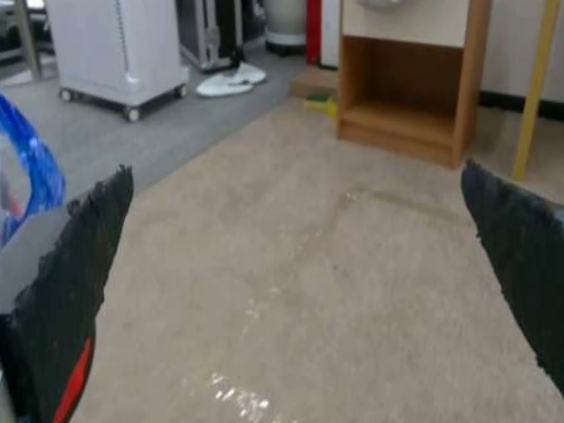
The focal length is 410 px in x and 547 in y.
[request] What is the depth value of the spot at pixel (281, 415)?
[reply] Looks like 653 mm.
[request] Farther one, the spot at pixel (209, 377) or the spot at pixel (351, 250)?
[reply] The spot at pixel (351, 250) is the more distant one.
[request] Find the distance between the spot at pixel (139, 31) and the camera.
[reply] Depth: 1546 mm.
